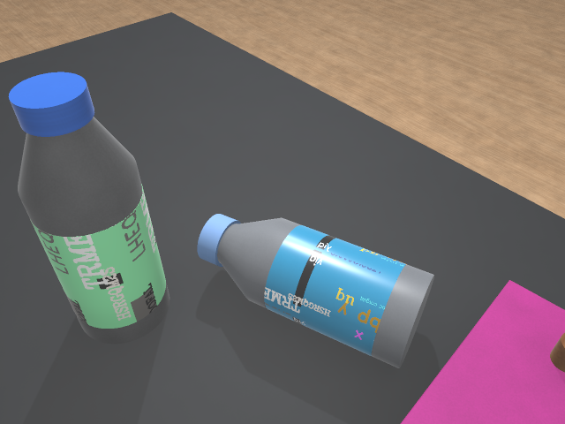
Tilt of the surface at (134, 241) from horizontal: 90°
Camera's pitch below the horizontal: 43°
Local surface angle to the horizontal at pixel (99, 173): 64°
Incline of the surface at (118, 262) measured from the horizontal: 90°
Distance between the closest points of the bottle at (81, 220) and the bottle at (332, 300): 0.022 m
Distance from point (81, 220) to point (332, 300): 0.125 m
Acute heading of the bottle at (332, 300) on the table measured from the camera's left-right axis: 29°
